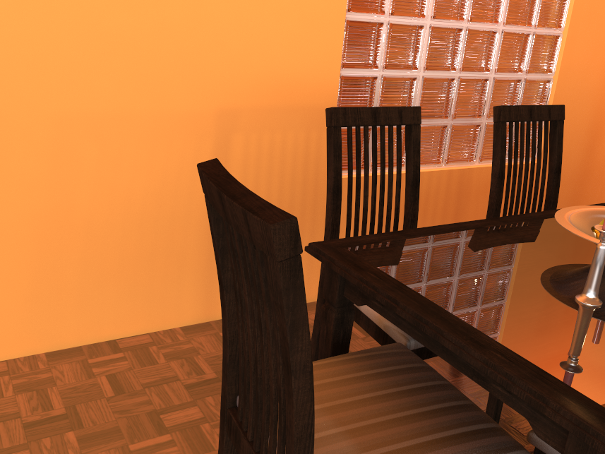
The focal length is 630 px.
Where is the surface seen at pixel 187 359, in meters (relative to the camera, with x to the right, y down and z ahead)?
(-0.35, 0.40, 1.88)

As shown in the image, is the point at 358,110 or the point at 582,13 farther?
the point at 582,13

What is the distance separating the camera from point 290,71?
1965 millimetres

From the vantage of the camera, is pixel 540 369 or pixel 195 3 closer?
pixel 540 369

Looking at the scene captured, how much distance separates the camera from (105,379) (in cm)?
174

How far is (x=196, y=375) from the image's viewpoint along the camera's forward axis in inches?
70.7

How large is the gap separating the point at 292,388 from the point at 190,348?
4.04ft

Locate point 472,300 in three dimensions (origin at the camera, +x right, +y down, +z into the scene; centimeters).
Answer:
(29, 12, 106)

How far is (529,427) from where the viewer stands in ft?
5.57

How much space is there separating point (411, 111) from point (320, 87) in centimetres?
49

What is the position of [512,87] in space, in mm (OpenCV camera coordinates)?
(835, -556, 2514)

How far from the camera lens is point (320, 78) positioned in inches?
79.9

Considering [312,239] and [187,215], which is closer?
[187,215]

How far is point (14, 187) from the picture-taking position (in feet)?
5.42

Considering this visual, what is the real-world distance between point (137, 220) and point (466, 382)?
1.10 meters

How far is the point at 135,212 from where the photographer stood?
1852 mm

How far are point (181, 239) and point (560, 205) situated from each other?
1834 mm

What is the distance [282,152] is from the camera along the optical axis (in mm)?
2046

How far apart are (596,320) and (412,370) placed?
0.32 m

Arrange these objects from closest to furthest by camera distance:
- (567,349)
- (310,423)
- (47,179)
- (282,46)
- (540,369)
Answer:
1. (310,423)
2. (540,369)
3. (567,349)
4. (47,179)
5. (282,46)

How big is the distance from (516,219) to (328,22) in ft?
2.92

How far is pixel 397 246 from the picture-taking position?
1.28 metres

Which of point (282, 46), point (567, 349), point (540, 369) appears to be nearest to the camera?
point (540, 369)
